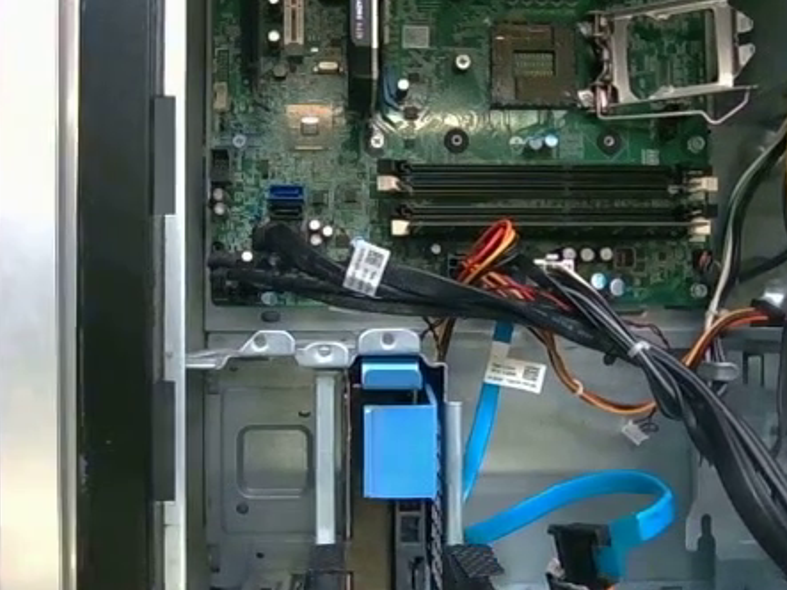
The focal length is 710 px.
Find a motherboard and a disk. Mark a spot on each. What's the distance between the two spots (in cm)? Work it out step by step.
Motherboard: pixel (498, 48), depth: about 34.3 cm
Disk: pixel (402, 450), depth: about 19.9 cm
Offset in the image plane: about 17.6 cm
Depth offset = 34.3 - 19.9 = 14.4 cm
Straight-line distance = sqrt(offset in the image plane^2 + depth offset^2) = sqrt(17.6^2 + 14.4^2) = 22.7 cm
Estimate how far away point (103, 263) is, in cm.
18.1
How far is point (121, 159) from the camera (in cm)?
18.2
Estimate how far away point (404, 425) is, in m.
0.199
